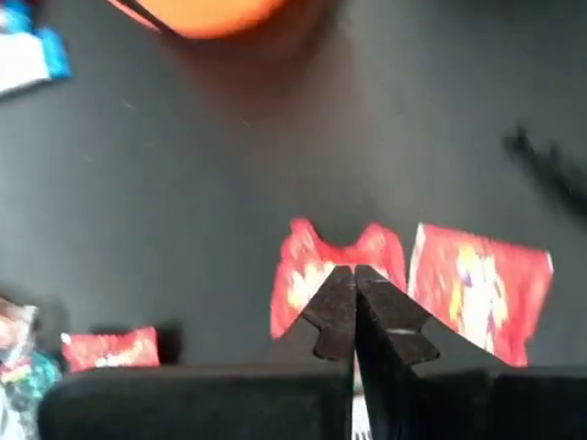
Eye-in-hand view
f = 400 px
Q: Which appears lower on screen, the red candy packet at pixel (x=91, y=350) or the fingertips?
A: the red candy packet at pixel (x=91, y=350)
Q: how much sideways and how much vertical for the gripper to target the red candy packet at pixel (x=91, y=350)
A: left by 5.9 inches, down by 4.2 inches
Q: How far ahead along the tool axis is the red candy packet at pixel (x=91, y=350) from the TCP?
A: about 4.1 inches
